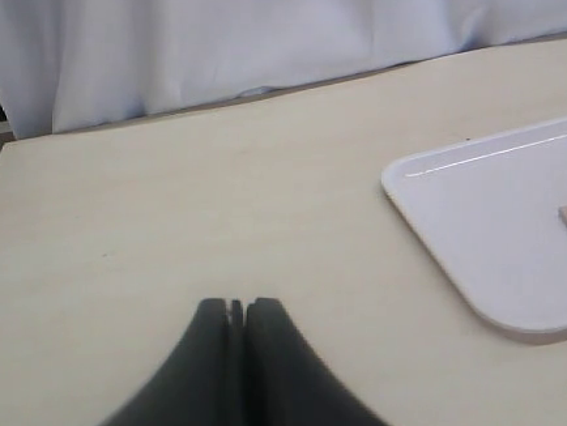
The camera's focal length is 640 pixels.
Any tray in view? yes
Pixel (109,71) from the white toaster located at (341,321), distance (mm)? no white toaster visible
